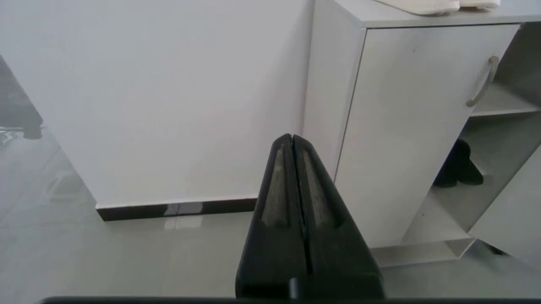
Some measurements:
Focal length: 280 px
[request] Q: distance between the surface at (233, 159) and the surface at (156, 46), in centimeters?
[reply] 34.9 centimeters
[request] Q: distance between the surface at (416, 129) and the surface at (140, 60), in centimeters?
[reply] 56.8 centimeters
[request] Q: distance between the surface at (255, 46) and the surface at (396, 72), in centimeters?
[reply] 31.2 centimeters
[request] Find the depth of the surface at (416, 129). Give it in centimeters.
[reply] 47.6 centimeters
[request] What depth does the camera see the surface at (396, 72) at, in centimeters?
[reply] 40.7 centimeters
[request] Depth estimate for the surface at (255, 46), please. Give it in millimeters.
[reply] 598 millimeters
